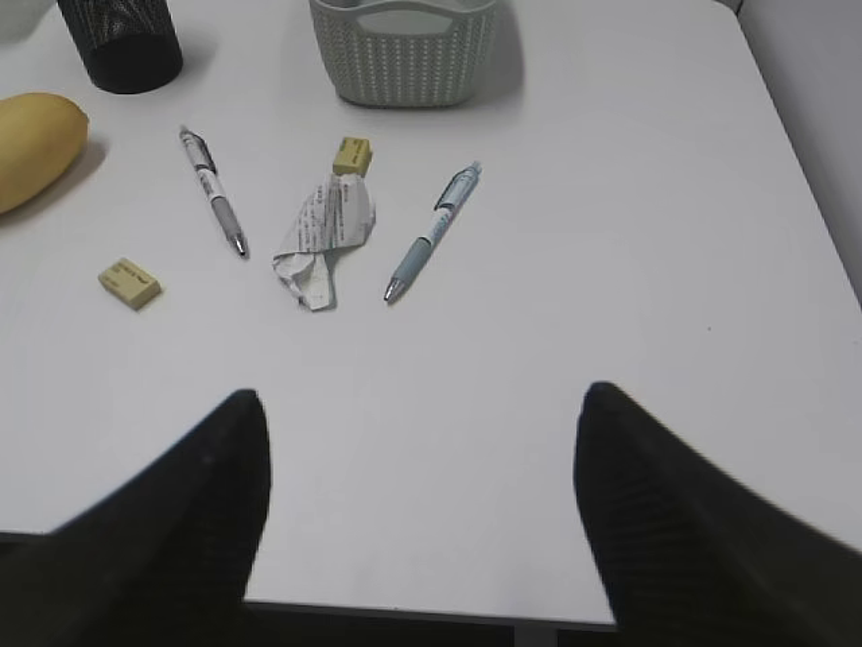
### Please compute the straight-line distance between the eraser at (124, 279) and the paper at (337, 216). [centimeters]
Around 13.6 cm, point to point.

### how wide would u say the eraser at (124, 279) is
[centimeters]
Maybe 2.2 cm.

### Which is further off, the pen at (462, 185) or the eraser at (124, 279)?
The farther one is the pen.

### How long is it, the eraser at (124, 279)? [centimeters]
About 3.4 cm, I think.

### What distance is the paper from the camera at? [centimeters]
That's 43.1 cm.

